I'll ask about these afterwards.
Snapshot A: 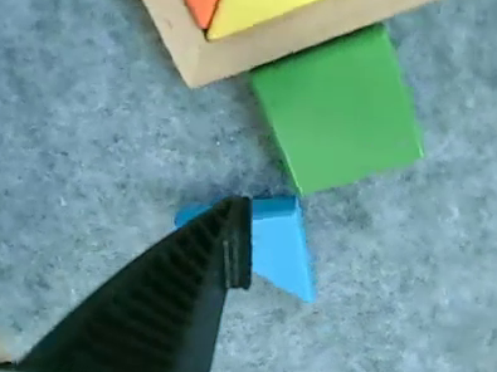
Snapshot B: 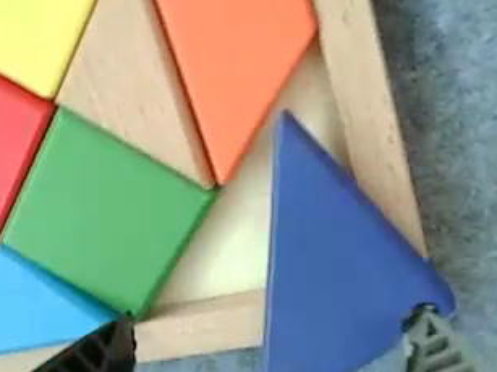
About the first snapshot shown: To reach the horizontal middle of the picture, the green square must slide left.
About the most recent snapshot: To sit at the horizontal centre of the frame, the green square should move right.
